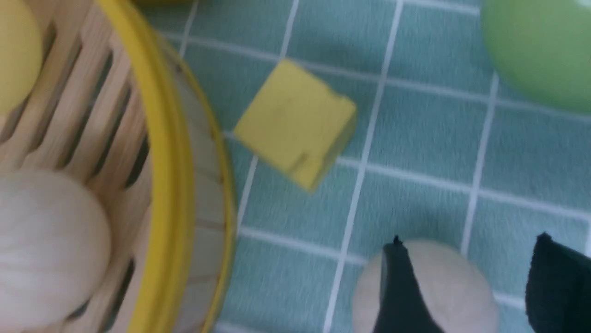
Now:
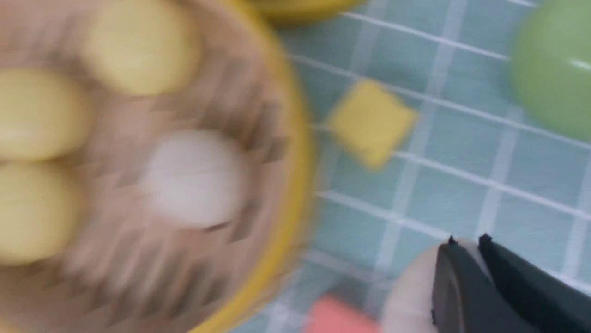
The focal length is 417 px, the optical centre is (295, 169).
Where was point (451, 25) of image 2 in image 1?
out of view
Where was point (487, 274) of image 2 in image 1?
on the gripper
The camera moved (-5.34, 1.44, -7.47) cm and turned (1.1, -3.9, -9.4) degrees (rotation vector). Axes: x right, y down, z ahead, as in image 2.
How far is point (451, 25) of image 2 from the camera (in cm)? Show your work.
In image 1: out of view, so can't triangulate
Depth by eye ≈ 26.9 cm
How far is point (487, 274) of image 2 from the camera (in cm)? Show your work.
In image 1: it moves with the camera, so can't triangulate
Depth by eye ≈ 10.2 cm
